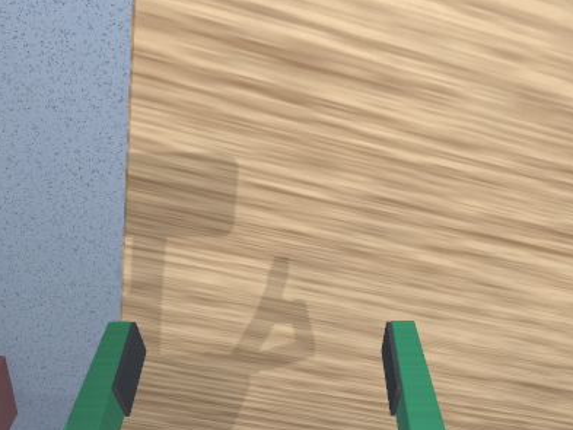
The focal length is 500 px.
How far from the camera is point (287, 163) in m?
0.256

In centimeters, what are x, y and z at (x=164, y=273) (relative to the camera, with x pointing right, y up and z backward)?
(-7.6, -3.6, -31.3)

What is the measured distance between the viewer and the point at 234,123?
0.794ft

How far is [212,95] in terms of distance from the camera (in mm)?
233

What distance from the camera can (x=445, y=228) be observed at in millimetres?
278

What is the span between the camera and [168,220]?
28.4cm

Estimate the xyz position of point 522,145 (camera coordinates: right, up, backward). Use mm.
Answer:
(116, 34, -242)

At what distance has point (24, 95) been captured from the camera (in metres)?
0.919

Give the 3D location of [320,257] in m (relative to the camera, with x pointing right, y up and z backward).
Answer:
(0.021, -0.025, -0.297)

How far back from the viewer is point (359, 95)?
0.230 meters

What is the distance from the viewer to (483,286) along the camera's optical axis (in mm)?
307

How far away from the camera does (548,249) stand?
0.285 meters

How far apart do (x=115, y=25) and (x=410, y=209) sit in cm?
72.5
